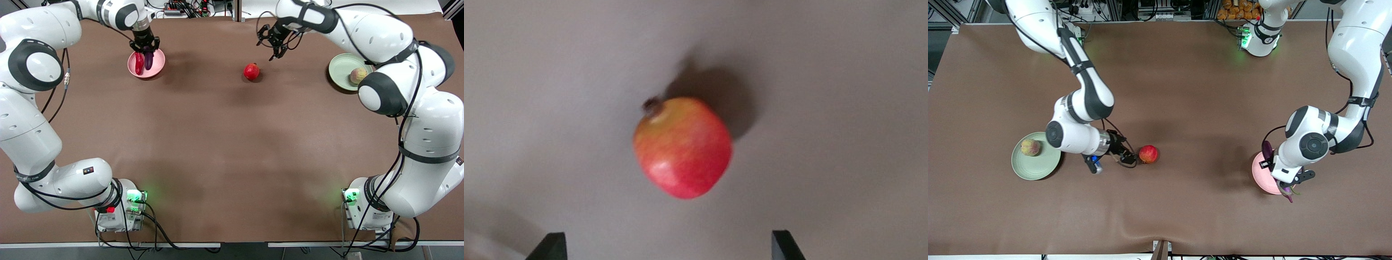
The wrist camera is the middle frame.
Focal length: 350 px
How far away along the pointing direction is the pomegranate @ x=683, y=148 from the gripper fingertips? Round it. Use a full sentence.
Looking down the gripper's axis, the fingertips are behind the pomegranate @ x=683, y=148 by 8 centimeters.
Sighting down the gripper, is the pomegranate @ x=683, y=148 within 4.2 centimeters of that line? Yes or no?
Yes.
